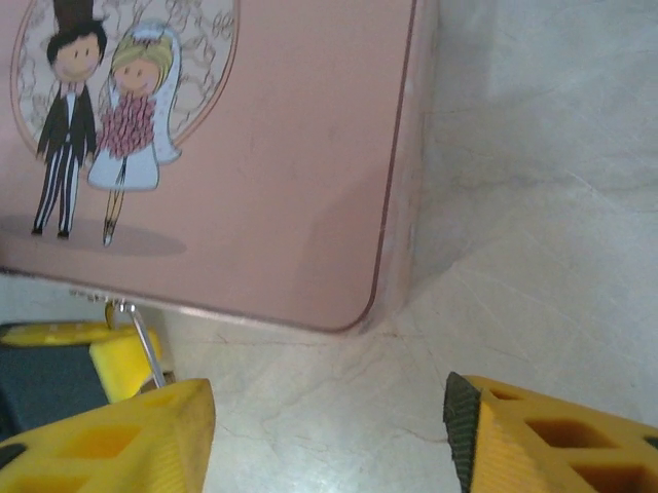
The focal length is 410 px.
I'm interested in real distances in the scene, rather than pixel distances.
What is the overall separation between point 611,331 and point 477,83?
133mm

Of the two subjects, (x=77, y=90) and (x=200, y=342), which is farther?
(x=200, y=342)

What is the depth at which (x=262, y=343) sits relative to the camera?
0.734ft

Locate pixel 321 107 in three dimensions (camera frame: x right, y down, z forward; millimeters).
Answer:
(-1, -47, 136)

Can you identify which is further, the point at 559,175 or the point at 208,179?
the point at 559,175

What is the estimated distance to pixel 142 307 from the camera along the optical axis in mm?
250

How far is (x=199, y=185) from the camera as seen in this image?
14.6cm

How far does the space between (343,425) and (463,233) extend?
11.4 cm

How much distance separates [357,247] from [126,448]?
0.08m

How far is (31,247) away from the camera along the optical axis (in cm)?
16.8

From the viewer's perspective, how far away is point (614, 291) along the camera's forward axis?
178 mm

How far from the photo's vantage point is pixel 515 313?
18.8 cm

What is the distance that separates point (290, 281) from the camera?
13.2 cm

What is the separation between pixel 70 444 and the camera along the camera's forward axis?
0.07 m

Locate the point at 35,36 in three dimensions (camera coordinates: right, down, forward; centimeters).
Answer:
(-13.1, -9.6, 18.1)

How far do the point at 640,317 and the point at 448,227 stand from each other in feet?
0.29

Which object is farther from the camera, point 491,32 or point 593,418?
point 491,32

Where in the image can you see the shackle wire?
(147, 349)
